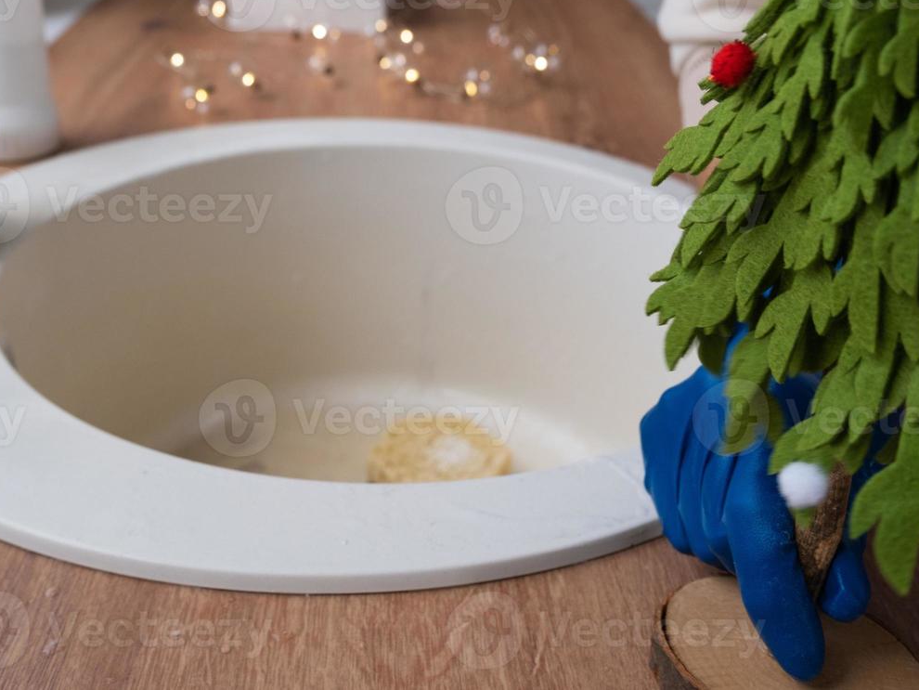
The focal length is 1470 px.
> Length of the yellow sponge at pixel x=437, y=453?
around 3.2 inches
> What is the depth value of the white plastic bottle at pixel x=0, y=15?
around 35.7 inches
